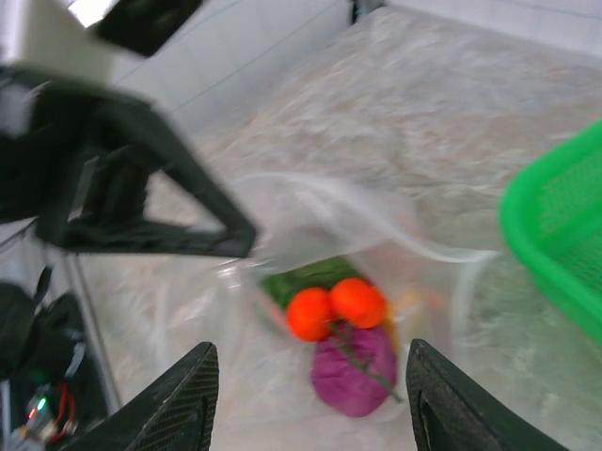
* **camera depth of the spot at pixel (x=265, y=76):** 735 millimeters
* **farthest of the spot at pixel (x=188, y=410) and the spot at pixel (x=24, y=296):** The spot at pixel (x=24, y=296)
* **the spot at pixel (x=249, y=295) camera depth:** 427 millimeters
